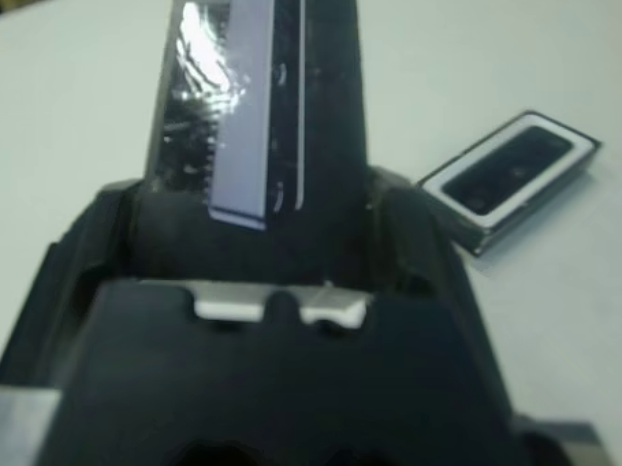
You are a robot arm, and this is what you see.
Say whether point [609, 146] is located less than 20 inches from the camera that shot this.
A) No
B) Yes
=> B
Which one is more in the foreground, point [93, 265] or point [574, 265]?
A) point [574, 265]
B) point [93, 265]
=> B
Which is farther from the spot the photo was taken from, point [7, 181] or point [272, 108]?
A) point [7, 181]
B) point [272, 108]
=> A
Could you check if point [301, 219] is closer to the camera than 2.4 inches?
A) No
B) Yes
=> A
camera to point [401, 212] distance pls
A) 7.2 inches
B) 3.7 inches
C) 10.1 inches
D) 5.1 inches
=> B
